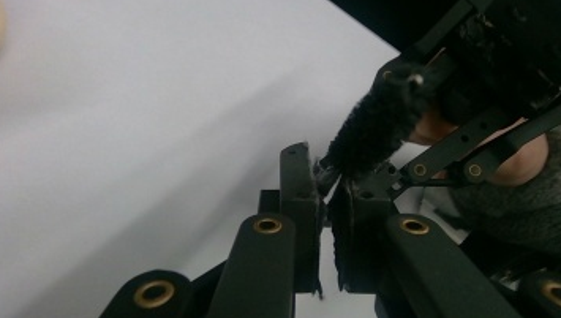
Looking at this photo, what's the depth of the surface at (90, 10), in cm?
26.5 centimeters
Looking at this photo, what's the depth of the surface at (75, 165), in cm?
18.4 centimeters
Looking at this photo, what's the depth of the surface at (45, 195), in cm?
16.9 centimeters
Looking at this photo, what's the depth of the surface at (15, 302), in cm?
14.0 centimeters
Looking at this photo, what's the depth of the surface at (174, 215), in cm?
19.3 centimeters
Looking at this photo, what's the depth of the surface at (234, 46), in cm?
32.6 centimeters
